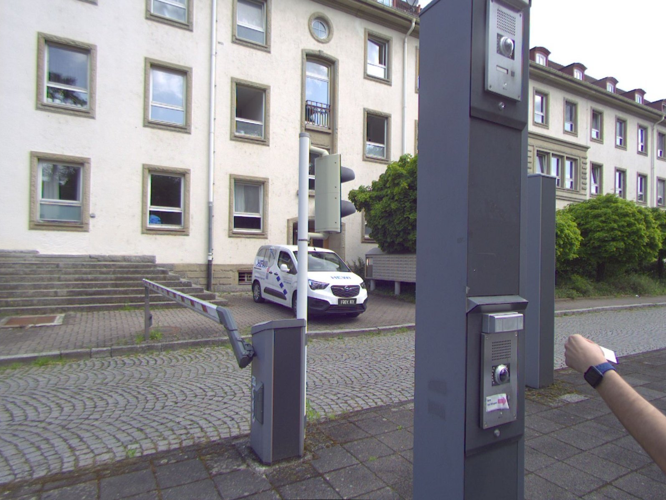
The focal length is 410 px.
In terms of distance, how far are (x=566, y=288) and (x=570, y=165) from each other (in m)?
12.7

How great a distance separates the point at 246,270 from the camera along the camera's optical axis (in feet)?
52.0

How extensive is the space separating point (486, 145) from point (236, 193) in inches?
604

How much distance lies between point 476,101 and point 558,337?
8.32 meters

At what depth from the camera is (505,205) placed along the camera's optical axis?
4.54 ft

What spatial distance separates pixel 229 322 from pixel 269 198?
782cm

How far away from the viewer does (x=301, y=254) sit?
118 inches

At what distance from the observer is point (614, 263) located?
2207 centimetres

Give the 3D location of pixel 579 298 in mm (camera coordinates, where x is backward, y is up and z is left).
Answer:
(-16085, -1802, -9637)

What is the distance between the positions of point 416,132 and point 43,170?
15.2 m

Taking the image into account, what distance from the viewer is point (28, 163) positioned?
1219cm

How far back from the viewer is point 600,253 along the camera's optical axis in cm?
1982

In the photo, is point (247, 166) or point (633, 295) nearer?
point (247, 166)

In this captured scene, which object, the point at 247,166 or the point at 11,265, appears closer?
the point at 11,265

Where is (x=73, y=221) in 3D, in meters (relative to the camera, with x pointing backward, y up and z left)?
(-12.68, 0.84, 8.09)

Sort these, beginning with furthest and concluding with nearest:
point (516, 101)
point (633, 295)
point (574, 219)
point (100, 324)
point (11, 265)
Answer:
1. point (574, 219)
2. point (633, 295)
3. point (11, 265)
4. point (100, 324)
5. point (516, 101)

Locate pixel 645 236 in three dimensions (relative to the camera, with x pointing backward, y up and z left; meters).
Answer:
(-18.66, 0.59, -14.15)

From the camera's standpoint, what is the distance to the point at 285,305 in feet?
38.6

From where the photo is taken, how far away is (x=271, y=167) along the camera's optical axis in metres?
16.0

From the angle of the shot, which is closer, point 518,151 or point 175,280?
point 518,151

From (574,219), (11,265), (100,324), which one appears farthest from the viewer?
(574,219)

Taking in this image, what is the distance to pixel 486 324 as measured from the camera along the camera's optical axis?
10495mm

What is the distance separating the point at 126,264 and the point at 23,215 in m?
3.53
